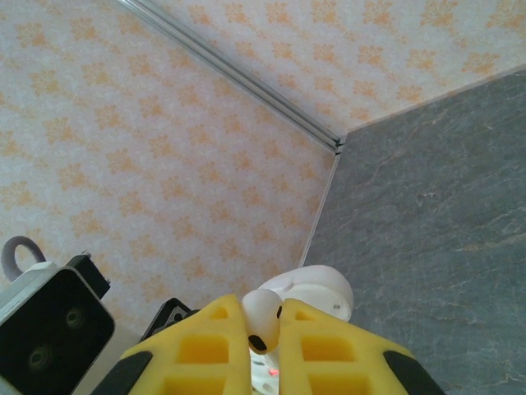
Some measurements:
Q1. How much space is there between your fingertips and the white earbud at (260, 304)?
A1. Approx. 11 millimetres.

